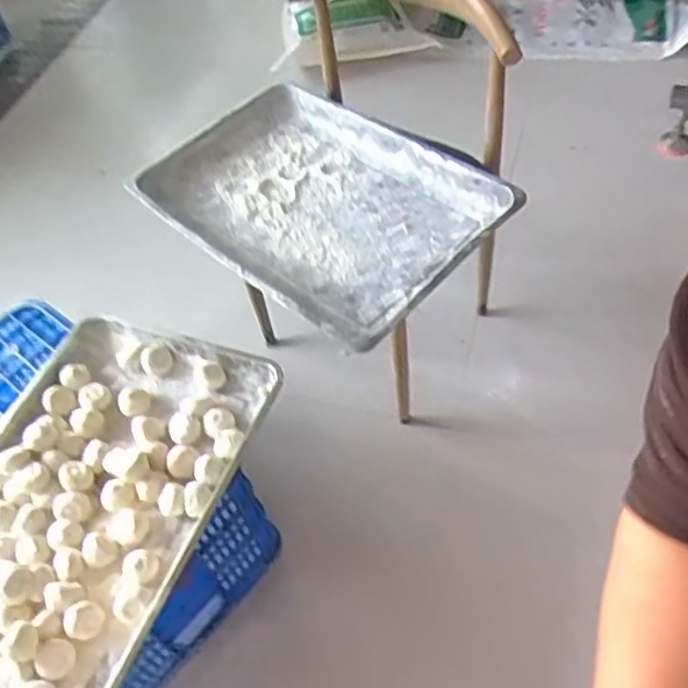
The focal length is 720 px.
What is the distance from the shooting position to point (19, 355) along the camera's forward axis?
1.27 metres

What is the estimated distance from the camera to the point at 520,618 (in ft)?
4.24

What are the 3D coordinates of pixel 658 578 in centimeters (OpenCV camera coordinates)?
(15.4, 11.5, 35.4)

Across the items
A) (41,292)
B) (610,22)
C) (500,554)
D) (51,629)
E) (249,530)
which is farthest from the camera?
(41,292)

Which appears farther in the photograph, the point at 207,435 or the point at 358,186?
the point at 358,186

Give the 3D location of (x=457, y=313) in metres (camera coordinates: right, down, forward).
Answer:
(0.234, -0.064, 1.493)

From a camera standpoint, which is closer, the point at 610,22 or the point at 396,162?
the point at 396,162

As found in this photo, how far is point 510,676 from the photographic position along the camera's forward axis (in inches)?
49.00

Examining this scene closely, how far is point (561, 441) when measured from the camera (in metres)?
1.41

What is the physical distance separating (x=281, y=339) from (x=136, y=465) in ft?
1.95

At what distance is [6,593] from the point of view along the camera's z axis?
3.112ft

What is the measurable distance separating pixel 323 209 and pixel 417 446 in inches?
19.39

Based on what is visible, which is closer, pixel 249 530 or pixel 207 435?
pixel 207 435

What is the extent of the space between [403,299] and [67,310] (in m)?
1.84

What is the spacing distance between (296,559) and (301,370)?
1.539 feet

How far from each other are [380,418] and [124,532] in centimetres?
56.9

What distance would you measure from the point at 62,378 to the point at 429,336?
695mm

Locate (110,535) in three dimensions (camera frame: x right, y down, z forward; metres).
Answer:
(-0.324, 0.266, 1.006)

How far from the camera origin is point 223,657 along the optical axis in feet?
4.00

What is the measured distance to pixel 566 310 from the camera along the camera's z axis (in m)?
1.73

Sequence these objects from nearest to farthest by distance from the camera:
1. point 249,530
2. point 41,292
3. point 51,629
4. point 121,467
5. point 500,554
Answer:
point 51,629 < point 121,467 < point 249,530 < point 500,554 < point 41,292

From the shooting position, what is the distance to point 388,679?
48.81 inches

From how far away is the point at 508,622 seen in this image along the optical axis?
4.244ft
